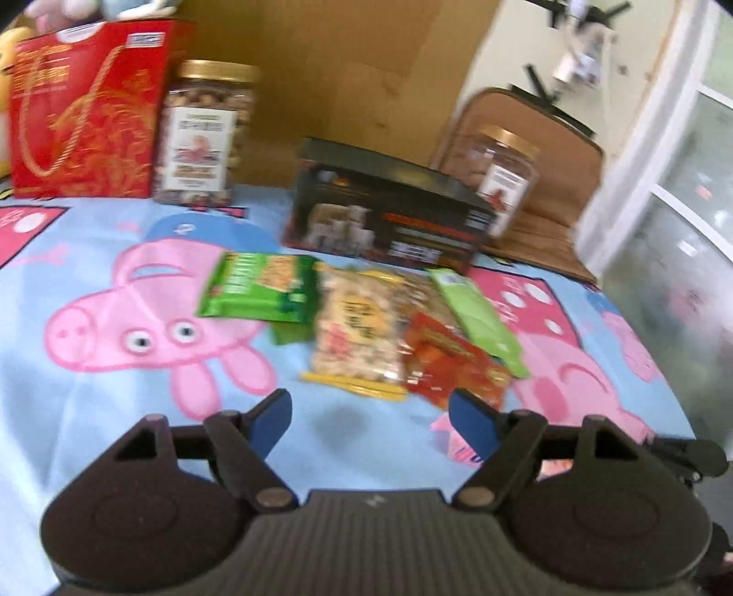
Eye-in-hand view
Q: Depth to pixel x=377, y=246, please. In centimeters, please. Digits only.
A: 32.4
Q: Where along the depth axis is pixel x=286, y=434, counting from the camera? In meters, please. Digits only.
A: 0.168
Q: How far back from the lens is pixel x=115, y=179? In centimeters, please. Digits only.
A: 26.6
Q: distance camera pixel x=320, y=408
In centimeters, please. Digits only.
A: 18.7
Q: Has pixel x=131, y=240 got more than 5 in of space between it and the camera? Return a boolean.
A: true
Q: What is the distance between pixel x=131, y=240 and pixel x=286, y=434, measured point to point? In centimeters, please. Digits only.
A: 21.6
